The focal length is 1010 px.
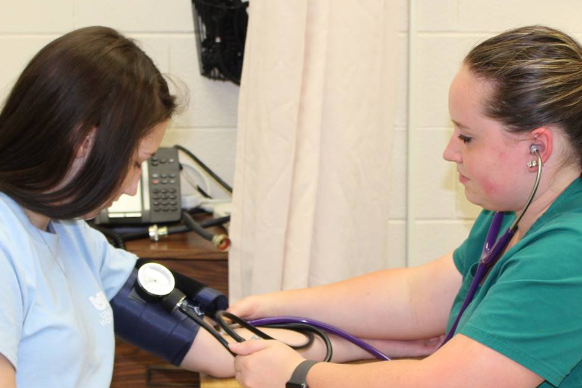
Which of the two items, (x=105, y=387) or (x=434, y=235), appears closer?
(x=105, y=387)

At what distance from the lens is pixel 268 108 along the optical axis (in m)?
2.17

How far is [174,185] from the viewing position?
2.39m

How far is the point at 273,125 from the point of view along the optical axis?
2.16m

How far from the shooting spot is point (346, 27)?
2.21 meters

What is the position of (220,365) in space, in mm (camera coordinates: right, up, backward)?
(-107, -262, -1538)

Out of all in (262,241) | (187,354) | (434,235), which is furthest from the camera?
(434,235)

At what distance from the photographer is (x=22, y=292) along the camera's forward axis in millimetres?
1224

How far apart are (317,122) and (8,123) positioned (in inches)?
38.3

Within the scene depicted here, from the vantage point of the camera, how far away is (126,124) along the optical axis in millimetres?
1284

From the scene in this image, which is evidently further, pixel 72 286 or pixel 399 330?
pixel 399 330

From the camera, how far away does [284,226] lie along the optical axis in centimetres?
216

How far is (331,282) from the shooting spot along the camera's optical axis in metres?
2.21

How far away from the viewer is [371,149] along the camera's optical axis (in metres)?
2.23

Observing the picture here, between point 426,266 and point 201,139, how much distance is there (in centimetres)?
110

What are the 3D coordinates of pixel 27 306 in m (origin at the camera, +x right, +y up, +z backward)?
(-0.32, -0.14, -1.23)

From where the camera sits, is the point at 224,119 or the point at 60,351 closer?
the point at 60,351

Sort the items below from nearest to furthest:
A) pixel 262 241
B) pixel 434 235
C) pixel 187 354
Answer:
pixel 187 354, pixel 262 241, pixel 434 235

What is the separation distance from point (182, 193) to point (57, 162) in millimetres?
1317

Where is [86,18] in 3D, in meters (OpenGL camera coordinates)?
(-0.52, 0.44, -2.64)

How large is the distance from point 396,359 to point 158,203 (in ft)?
2.94

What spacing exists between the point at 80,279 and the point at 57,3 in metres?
1.40

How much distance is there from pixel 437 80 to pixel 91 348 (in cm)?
148
